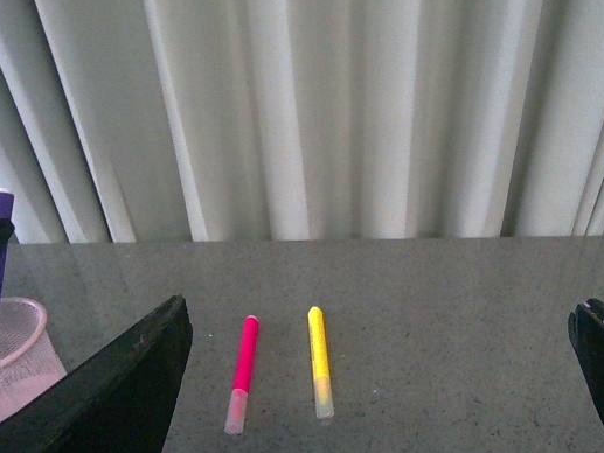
(1) In the approach direction, what's the distance between the fingertips and the pink pen @ (240,389), in centimeters?
Solution: 20.9 cm from the fingertips.
(2) Determine the axial distance between the fingertips and the purple pen @ (1,201). Give it in centimeters.
Solution: Estimated 23.7 cm.
(3) Is the tool tip left of the purple pen @ (1,201)?
Solution: no
(4) Approach-axis distance from fingertips to the yellow marker @ (320,370), please. Give it in centimeters.
Solution: 23.1 cm forward.
(5) Q: Based on the wrist camera image, which vertical direction must the end effector shift to point directly at the pink pen @ (240,389)?
Solution: Should be down.
(6) On which side, left or right, of the fingers is the pink pen @ (240,389)?
Solution: Left, that's it.
